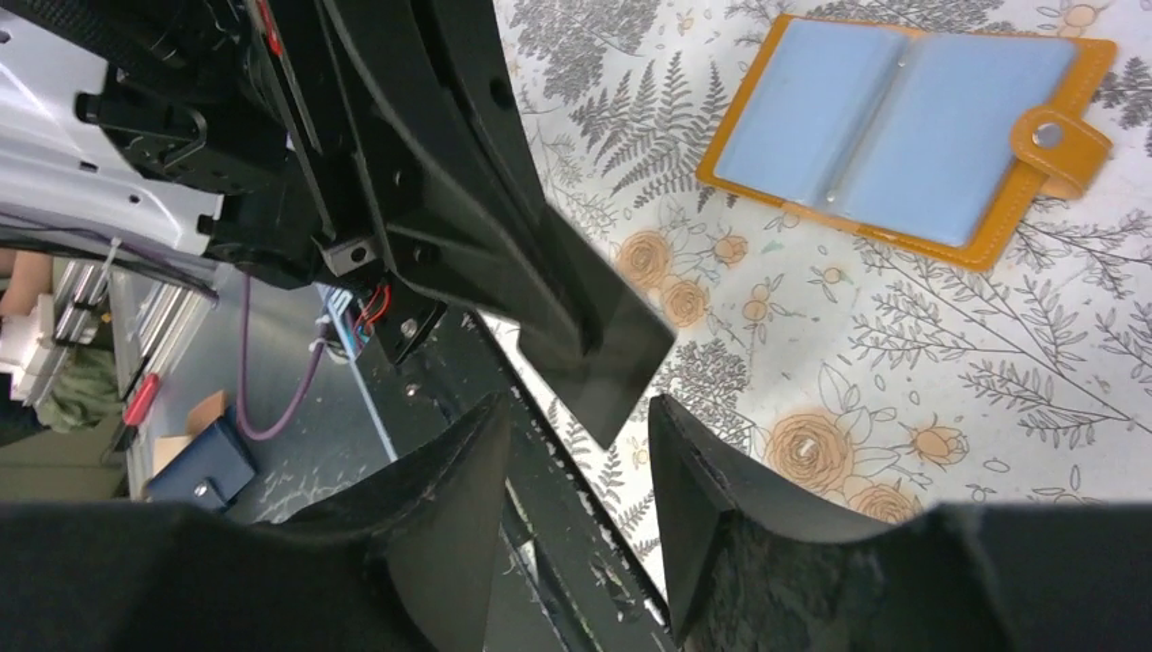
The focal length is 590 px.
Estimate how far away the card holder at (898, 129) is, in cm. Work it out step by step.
Real size ~ 17.3 cm
Edges: (718, 129), (1104, 160)
Apparent size = sqrt((1104 - 718)**2 + (160 - 129)**2) = 387 px
Depth = focal length * real size / apparent size = 590 * 17.3 / 387 = 26.4 cm
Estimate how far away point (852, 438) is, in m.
0.27
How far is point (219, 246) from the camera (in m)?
0.40
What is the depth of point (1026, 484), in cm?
22.9
